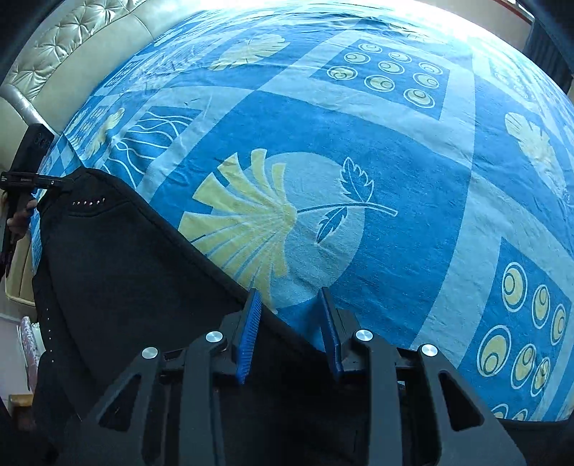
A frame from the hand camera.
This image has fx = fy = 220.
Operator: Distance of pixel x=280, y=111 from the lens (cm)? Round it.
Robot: Roughly 18 centimeters.
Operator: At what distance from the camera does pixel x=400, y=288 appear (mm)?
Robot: Roughly 115 millimeters.
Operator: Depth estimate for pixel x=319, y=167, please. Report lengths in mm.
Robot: Roughly 150 millimeters.
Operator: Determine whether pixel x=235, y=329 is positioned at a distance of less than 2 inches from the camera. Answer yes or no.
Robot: No.
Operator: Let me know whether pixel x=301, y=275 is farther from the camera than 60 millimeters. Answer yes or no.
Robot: Yes.
